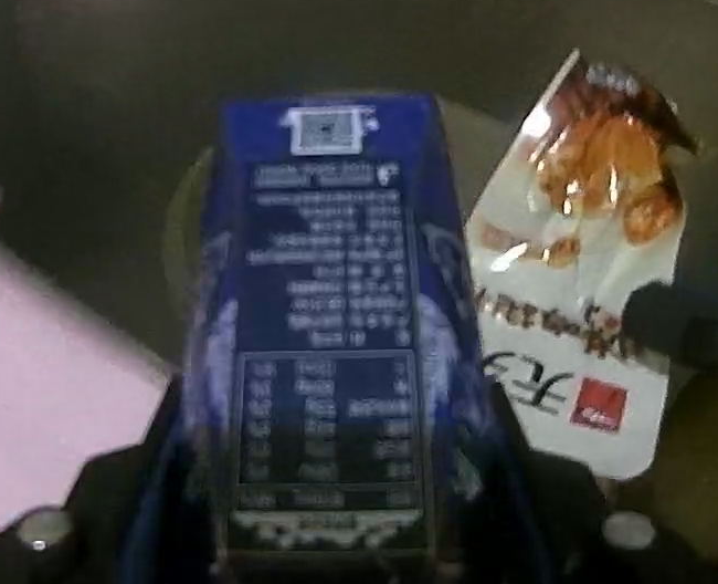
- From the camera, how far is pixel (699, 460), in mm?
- 689 mm from the camera.
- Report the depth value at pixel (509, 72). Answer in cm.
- 46.9 cm.
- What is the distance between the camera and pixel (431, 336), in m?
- Looks like 0.103 m.
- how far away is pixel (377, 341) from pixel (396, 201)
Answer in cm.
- I'd say 2.6 cm.
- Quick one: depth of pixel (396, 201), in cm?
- 11.4 cm or so.
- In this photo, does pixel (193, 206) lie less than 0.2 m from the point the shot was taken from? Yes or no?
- no
